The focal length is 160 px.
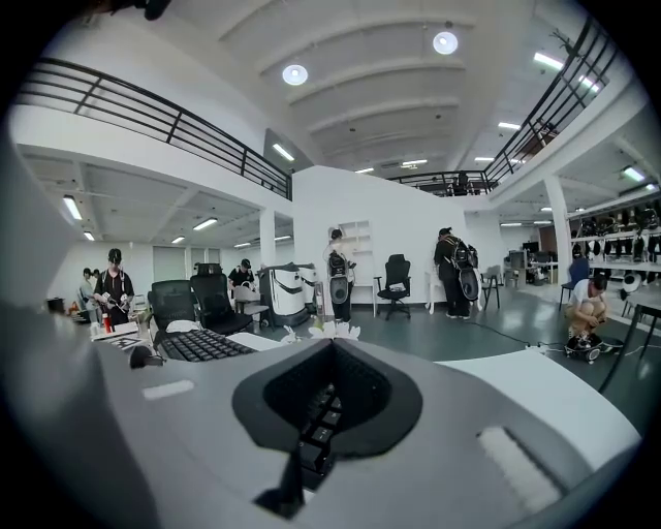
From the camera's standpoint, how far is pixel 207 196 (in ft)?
7.457

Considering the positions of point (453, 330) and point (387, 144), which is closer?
point (453, 330)

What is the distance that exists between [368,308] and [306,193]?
2909mm

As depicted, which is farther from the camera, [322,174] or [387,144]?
[387,144]

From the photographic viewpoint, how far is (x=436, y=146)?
4.399 meters

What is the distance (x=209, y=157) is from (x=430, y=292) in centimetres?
432.6

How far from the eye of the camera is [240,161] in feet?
7.895

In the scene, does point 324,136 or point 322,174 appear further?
point 324,136

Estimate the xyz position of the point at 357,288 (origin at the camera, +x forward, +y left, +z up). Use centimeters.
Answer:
(311.2, -49.3, -53.3)

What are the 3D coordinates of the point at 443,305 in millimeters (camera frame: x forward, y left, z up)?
(2589, -2115, -824)

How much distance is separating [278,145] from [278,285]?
13.211 ft

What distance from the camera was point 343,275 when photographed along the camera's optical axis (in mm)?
2330

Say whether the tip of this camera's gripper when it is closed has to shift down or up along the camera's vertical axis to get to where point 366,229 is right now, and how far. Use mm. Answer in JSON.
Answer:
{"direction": "up", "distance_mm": 694}

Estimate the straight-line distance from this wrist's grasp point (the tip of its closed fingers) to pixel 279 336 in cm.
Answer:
227.2

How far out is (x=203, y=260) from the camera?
14.556 ft

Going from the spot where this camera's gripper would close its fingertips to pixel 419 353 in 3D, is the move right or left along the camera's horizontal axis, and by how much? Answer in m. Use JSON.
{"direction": "right", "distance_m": 0.919}

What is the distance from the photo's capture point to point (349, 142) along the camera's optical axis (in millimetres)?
4863

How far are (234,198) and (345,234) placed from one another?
2156 millimetres

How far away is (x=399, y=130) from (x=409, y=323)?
588.1 cm

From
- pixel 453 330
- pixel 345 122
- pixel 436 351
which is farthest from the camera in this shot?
pixel 345 122

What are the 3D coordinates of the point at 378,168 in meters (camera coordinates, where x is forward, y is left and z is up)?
(5.945, -1.916, 3.985)

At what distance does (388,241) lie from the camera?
2.901 meters

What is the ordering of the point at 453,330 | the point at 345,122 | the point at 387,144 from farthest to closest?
the point at 387,144
the point at 345,122
the point at 453,330

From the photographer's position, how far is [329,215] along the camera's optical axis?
3.277 metres

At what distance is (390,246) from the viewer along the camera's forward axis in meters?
2.890

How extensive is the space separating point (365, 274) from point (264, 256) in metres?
1.976

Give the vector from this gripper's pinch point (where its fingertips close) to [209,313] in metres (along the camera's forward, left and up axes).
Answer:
(1.156, 1.218, -0.451)
